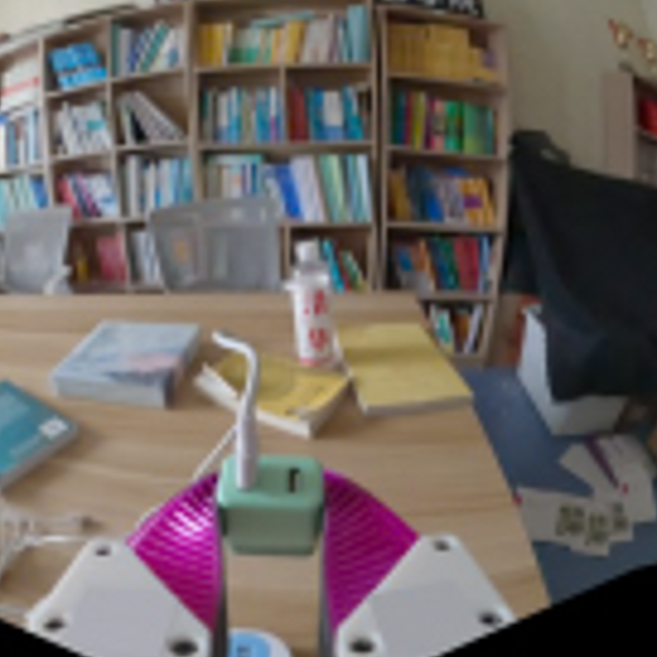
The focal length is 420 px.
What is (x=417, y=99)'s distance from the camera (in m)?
1.666

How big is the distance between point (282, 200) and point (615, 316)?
5.038ft

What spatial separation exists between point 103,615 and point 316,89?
1949 millimetres

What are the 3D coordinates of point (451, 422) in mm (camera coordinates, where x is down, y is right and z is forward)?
(136, 182, 587)

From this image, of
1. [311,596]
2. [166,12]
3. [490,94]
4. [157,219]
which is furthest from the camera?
[490,94]

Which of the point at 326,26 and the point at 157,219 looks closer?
the point at 157,219

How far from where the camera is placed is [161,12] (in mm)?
1400

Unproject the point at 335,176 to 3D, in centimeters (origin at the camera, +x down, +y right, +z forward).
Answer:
(-65.5, 4.6, 175.0)

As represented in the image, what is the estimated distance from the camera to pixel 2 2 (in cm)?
132.5

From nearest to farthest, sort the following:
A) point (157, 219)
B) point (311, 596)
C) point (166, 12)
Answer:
1. point (311, 596)
2. point (157, 219)
3. point (166, 12)

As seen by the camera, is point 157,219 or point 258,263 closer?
point 157,219

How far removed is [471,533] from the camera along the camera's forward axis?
40.6 centimetres

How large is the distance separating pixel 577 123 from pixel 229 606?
251.5cm

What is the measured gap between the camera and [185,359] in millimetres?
679

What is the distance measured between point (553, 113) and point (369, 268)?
4.449 ft

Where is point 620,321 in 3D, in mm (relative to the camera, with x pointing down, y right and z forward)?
(-11, 1204, 1396)

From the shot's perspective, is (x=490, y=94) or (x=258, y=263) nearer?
(x=258, y=263)

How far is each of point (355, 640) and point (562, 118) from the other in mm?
2468

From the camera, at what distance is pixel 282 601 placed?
333 millimetres

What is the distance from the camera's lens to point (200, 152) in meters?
1.692

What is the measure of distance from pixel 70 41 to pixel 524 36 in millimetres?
2379

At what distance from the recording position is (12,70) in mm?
1461

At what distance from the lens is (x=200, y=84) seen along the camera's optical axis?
1.625 metres
